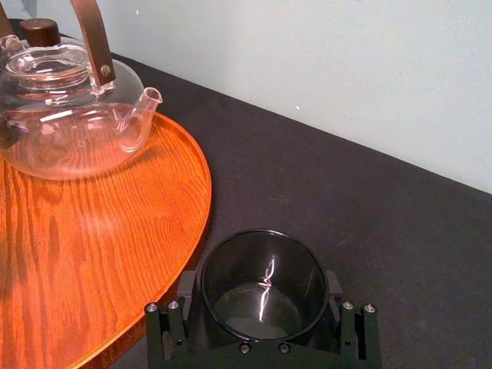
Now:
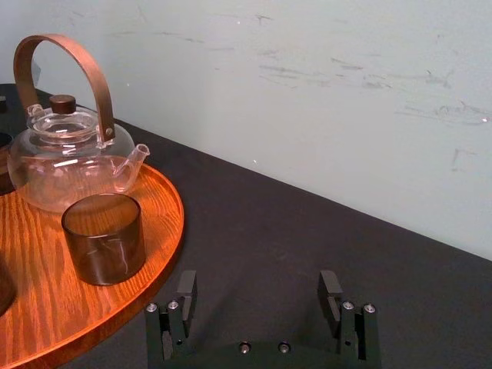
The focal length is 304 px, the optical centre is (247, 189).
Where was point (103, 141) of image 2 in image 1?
[99, 84]
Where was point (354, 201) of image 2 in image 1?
[432, 160]
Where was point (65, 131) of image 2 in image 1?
[49, 71]
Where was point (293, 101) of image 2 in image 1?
[357, 22]
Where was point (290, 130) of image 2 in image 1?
[350, 64]
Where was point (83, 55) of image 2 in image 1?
out of view
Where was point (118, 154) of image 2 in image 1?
[124, 101]
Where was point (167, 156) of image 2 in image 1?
[188, 103]
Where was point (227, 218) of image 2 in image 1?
[266, 185]
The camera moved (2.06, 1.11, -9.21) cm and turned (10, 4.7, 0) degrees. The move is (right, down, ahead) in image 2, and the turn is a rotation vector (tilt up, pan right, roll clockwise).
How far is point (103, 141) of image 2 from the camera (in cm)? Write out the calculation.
Match in image 1: (99, 84)
Lens distortion: small
With the camera's turn undone = (99, 84) rotated by (-10, -4.7, 0) degrees = (74, 137)
Disparity in x = 74 - 103 = -29 px
Pixels from centre = 74 - 247 = -173 px
Depth = (focal length * move right - pixels from centre * move ahead) / disparity = (304 * 2.06 - (-173) * (-9.21)) / (-29) = (626.24 - 1593.33) / (-29) = -967.09 / (-29) = 33.3 cm
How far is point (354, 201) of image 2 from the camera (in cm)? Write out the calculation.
Match in image 1: (432, 160)
Lens distortion: small
With the camera's turn undone = (432, 160) rotated by (-10, -4.7, 0) degrees = (399, 213)
Disparity in x = 399 - 354 = 45 px
Pixels from centre = 399 - 247 = 152 px
Depth = (focal length * move right - pixels from centre * move ahead) / disparity = (304 * 2.06 - 152 * (-9.21)) / 45 = (626.24 - (-1399.92)) / 45 = 2026.16 / 45 = 45.0 cm
